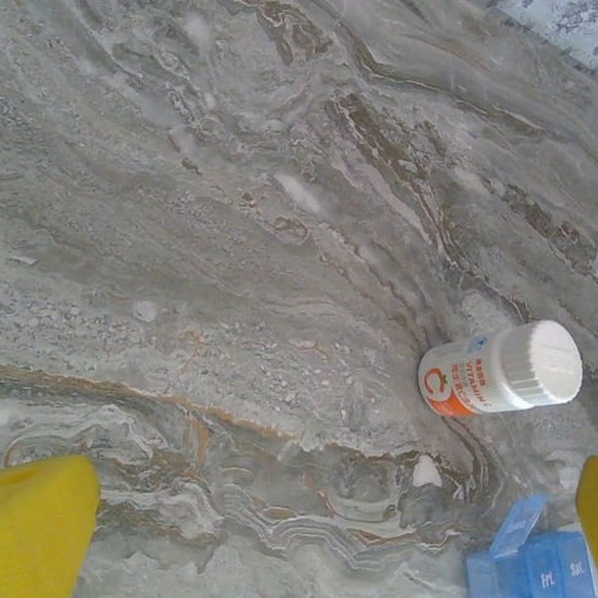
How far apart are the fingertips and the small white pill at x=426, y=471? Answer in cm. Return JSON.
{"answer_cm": 20.9}
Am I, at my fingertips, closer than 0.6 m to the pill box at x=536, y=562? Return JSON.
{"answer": true}
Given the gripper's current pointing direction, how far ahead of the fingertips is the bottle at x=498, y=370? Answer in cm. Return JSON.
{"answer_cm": 13.8}
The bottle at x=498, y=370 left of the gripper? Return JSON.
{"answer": false}
